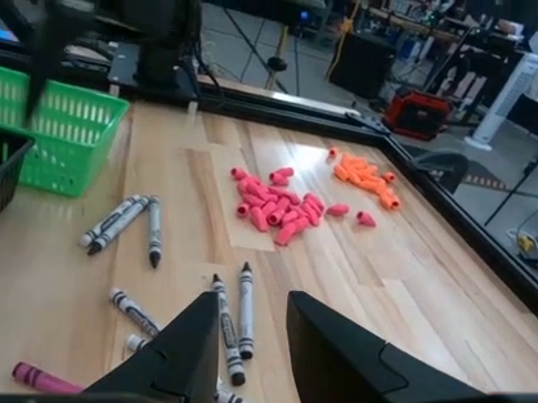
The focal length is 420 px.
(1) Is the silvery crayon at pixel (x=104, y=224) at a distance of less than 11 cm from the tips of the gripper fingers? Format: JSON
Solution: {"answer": false}
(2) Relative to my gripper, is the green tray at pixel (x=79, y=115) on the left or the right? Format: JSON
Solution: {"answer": "left"}
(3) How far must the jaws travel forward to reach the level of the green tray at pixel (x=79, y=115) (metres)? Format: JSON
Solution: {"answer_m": 0.328}
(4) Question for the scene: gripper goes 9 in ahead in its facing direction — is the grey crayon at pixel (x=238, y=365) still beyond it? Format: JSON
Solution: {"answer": false}
